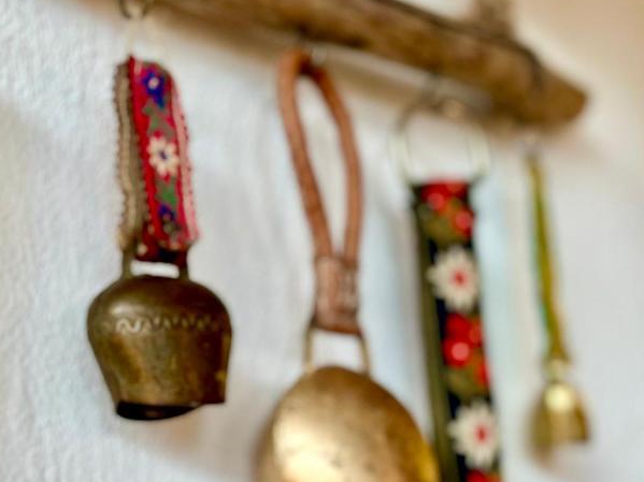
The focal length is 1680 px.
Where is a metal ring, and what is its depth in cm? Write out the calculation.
Pixel: (451, 115)
Edges: (397, 125), (489, 144)
Size in pixels = √((489 − 397)² + (144 − 125)²) = 94 px
True size ≈ 5.0 cm
Depth = focal length × true size ÷ size in pixels = 1680 × 5.0 ÷ 94 = 89.4 cm
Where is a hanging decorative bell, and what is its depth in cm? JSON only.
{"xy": [467, 456], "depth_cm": 81.5}
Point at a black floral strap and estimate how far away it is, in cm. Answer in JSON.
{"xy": [459, 378], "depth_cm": 82.4}
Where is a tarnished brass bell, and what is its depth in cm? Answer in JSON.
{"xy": [341, 411], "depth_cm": 74.4}
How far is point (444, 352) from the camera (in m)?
0.82
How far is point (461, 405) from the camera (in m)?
0.82
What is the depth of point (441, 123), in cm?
89.0
